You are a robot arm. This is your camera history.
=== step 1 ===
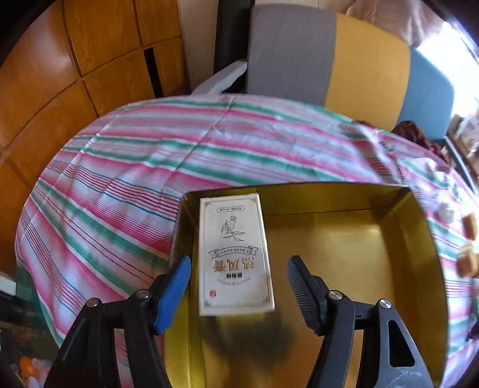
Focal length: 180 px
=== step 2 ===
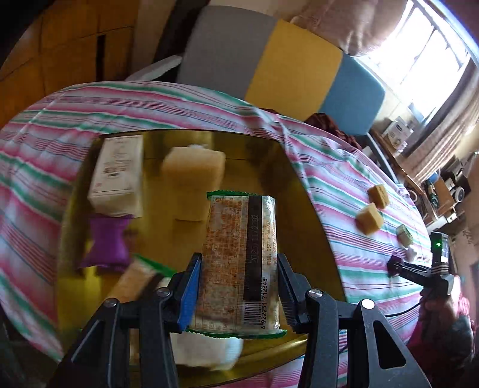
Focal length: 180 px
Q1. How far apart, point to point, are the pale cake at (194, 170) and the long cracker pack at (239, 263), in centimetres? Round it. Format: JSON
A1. {"estimate_cm": 10}

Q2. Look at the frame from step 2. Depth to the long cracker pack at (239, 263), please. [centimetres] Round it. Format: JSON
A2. {"estimate_cm": 11}

